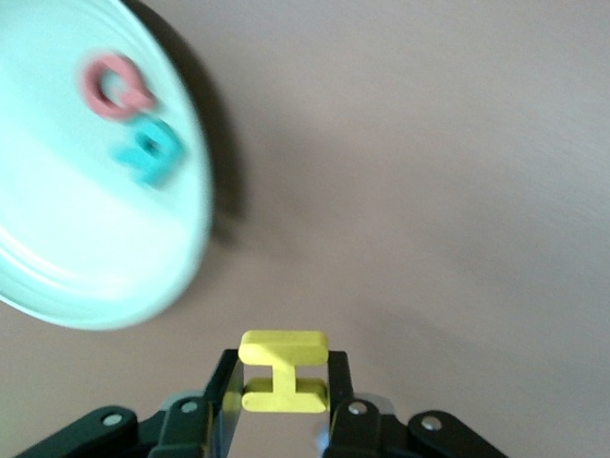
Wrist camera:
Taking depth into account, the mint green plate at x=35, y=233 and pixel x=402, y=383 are 9.6 inches apart.
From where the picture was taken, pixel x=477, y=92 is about 7.2 inches away.
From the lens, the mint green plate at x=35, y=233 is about 10.4 inches away.
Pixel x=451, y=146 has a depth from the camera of 7.7 inches.
